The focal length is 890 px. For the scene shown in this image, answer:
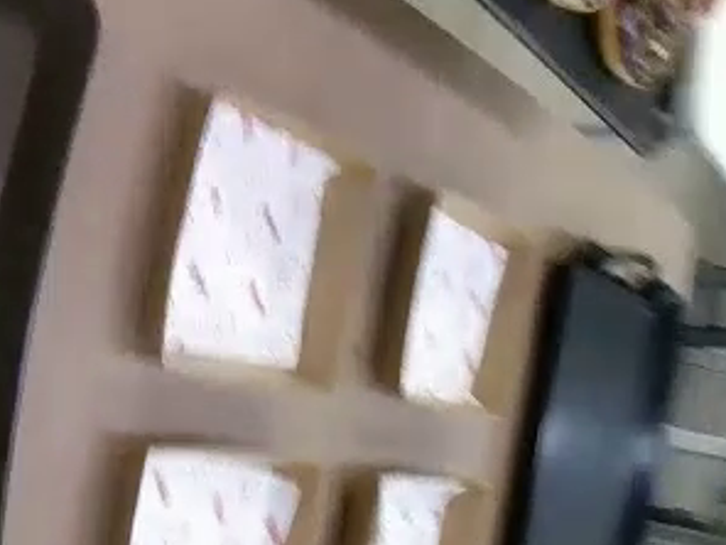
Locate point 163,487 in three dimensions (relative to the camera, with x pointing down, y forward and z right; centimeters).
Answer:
(11.6, 47.4, -11.2)

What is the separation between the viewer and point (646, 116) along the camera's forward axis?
2.131ft

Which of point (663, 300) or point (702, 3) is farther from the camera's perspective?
point (663, 300)

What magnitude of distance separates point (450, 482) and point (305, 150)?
27.4cm

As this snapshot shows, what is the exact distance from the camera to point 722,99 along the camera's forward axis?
3.845 ft

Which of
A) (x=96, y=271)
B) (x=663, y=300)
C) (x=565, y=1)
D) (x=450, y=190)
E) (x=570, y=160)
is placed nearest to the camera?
(x=96, y=271)

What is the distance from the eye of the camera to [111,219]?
445 mm

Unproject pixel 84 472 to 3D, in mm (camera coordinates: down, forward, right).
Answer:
(99, 438, -146)

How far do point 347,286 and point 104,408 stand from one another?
193 mm

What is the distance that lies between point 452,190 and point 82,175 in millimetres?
311

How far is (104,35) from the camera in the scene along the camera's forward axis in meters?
0.433

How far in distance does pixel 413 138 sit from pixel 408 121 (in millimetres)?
14

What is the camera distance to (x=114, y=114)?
44.2 cm

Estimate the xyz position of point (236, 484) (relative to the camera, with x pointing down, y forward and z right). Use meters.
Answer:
(0.125, 0.517, -0.077)

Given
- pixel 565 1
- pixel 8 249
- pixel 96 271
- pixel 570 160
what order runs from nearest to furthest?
pixel 8 249
pixel 96 271
pixel 565 1
pixel 570 160

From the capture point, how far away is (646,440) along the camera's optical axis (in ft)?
3.157

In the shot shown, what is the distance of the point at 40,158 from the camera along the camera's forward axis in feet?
1.289

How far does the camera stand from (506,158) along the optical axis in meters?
0.717

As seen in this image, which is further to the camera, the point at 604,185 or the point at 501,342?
the point at 604,185

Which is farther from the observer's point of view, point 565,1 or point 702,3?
point 702,3

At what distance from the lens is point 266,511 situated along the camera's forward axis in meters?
0.534

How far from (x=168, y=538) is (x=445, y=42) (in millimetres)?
398

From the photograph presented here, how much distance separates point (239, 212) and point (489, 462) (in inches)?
13.25
